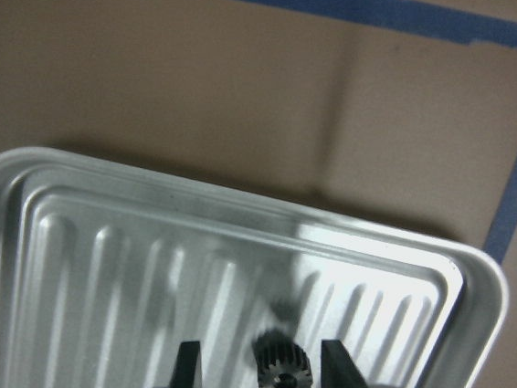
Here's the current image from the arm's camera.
Prompt: In the wrist camera image, what side-to-side and up-down translation aligns the tool tip with the small dark toothed gear @ x=285, y=377 in centimetres?
Response: right by 1.0 centimetres and down by 0.6 centimetres

Prompt: Give the lateral move that would center the gripper on the ribbed silver tray @ x=94, y=263. Answer in centimetres.
Response: left by 6.2 centimetres

